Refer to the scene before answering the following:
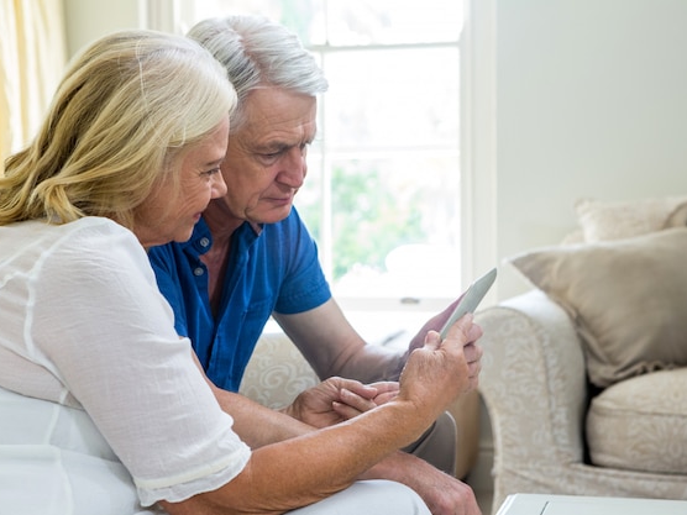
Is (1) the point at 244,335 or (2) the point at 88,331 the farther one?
(1) the point at 244,335

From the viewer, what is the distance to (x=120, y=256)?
116cm

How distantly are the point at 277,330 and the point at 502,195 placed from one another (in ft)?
4.34

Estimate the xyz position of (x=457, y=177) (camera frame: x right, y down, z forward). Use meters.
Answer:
(0.40, -0.28, 3.79)

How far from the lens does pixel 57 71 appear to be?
11.9ft

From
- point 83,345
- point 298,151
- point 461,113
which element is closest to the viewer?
point 83,345

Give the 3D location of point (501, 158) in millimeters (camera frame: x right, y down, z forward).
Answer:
(519, -326, 3533)

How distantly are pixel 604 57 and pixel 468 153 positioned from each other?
1.81 feet

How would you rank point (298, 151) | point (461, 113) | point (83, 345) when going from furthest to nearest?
1. point (461, 113)
2. point (298, 151)
3. point (83, 345)

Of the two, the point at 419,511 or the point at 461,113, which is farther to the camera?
the point at 461,113

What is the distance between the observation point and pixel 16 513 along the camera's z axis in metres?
1.09

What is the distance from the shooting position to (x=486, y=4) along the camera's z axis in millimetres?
3656

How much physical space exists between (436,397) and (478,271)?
2.36m

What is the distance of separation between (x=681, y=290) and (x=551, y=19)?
1159mm

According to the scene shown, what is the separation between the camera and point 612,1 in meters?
3.46

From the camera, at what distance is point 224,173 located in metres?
1.72

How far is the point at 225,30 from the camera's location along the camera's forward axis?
173cm

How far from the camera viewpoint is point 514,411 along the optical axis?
2.60 metres

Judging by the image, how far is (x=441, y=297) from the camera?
12.5ft

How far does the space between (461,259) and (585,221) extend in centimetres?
63

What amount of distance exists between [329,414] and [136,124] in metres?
0.68

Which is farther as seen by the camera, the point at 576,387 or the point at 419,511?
the point at 576,387

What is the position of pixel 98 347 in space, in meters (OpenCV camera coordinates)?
(-0.25, 0.09, 1.11)
